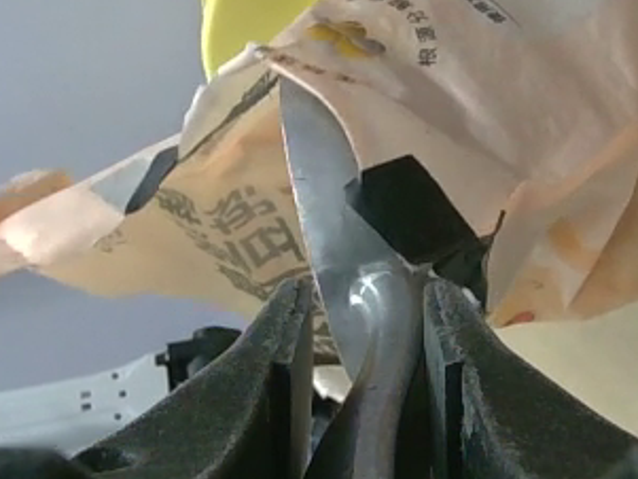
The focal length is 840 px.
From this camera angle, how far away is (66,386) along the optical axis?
700 millimetres

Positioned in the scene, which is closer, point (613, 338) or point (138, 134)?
point (613, 338)

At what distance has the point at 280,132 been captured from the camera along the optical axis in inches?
7.65

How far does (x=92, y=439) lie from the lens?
67.8cm

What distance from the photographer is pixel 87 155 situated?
0.908 meters

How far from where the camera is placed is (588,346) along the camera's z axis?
0.405 m

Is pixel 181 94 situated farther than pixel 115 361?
No

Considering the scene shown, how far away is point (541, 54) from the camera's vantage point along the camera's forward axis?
0.197 meters

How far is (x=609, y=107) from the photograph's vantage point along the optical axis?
0.196 metres

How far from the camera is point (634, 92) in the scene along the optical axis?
0.654 ft

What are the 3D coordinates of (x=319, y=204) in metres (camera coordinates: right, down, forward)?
(0.000, -0.007, 0.169)

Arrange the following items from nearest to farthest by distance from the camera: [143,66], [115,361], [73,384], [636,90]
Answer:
[636,90]
[73,384]
[143,66]
[115,361]

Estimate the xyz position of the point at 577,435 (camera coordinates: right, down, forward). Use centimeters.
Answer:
(2.3, 1.8, 7.4)

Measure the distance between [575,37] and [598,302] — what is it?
3.60 inches

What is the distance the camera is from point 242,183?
0.681 feet

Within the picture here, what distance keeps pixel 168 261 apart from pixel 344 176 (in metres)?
0.074

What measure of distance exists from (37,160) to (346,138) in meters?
0.785

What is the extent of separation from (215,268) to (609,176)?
10.6cm

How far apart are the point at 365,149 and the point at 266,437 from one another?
0.323ft

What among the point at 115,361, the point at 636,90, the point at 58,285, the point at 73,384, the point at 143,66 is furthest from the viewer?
the point at 115,361

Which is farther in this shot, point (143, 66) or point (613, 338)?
point (143, 66)

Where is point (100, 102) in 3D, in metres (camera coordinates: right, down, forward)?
(-0.228, -0.144, 0.884)
